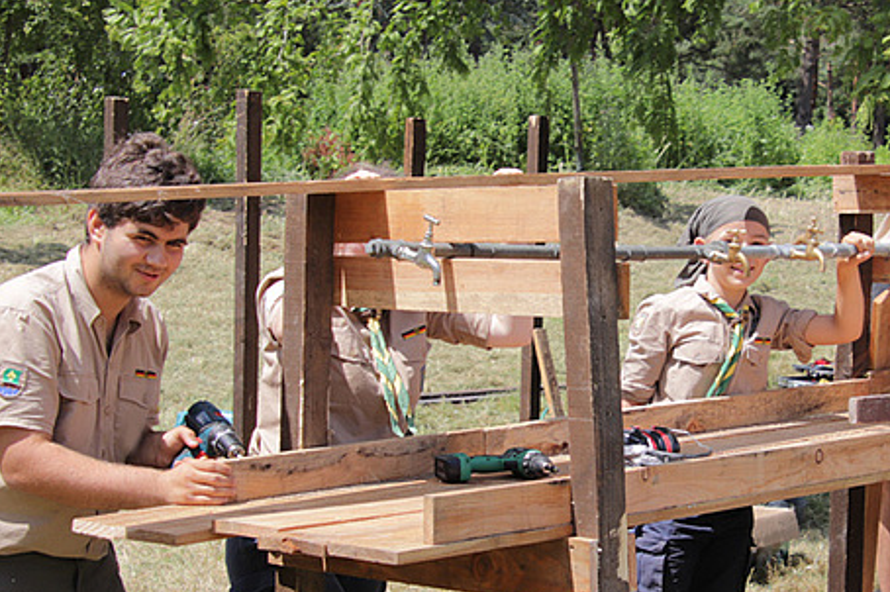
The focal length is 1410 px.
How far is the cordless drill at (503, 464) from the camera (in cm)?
303.7
